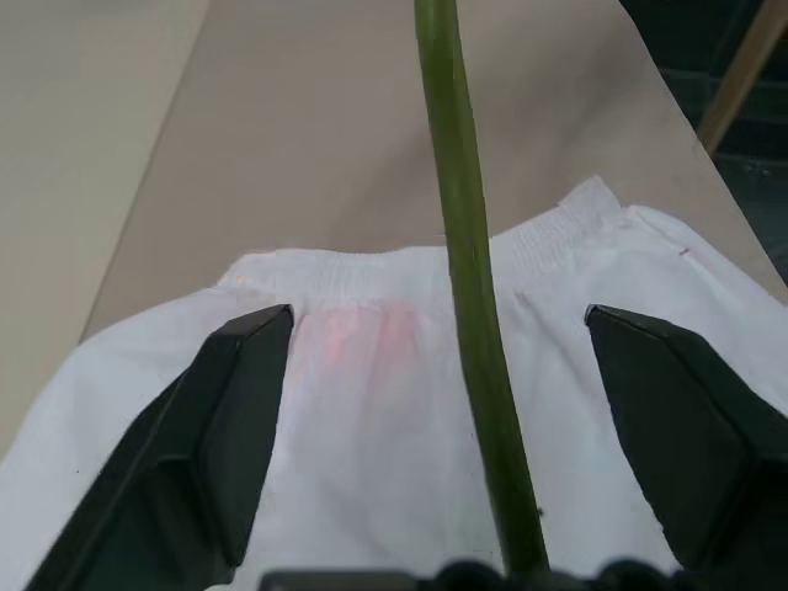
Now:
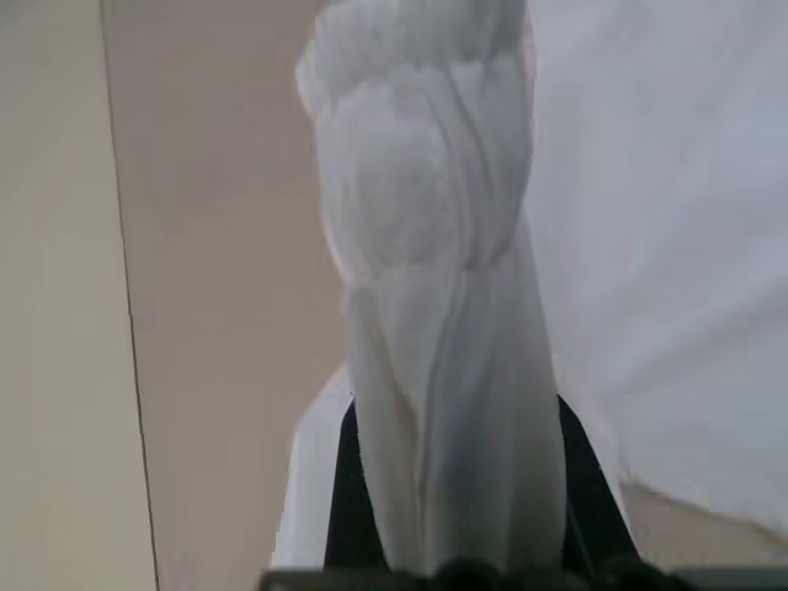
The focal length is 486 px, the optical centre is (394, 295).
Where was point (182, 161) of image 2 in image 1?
[194, 233]
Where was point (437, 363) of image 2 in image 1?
moved
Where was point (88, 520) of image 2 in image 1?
out of view
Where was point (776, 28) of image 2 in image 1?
out of view
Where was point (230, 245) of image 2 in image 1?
hidden
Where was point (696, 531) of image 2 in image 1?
out of view
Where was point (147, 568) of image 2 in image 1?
out of view
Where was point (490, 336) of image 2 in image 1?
moved
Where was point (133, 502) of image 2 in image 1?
out of view
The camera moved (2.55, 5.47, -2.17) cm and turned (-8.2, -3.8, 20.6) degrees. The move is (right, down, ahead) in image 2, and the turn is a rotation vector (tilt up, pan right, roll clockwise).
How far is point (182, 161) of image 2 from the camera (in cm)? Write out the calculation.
In image 1: (194, 233)
Lens distortion: small
With the camera's turn undone = (194, 233) rotated by (8.2, 3.8, -20.6) degrees = (206, 234)
Parallax in y = 234 - 161 = 73 px
Pixels from centre = 234 - 295 = -61 px
Depth = (focal length * move down - pixels from centre * move ahead) / parallax = (486 * 5.47 - (-61) * (-2.17)) / 73 = (2658.42 - 132.37) / 73 = 2526.05 / 73 = 34.6 cm
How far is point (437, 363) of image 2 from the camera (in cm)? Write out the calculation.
In image 1: it moved, so can't triangulate
Depth: about 8.3 cm
